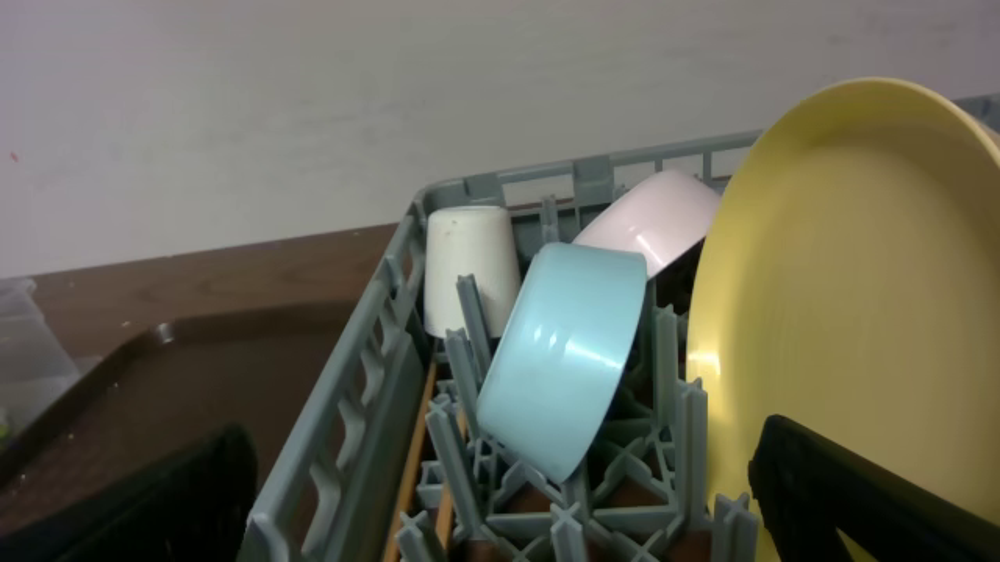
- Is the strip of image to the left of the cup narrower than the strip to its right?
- no
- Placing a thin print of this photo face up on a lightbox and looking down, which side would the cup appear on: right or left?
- right
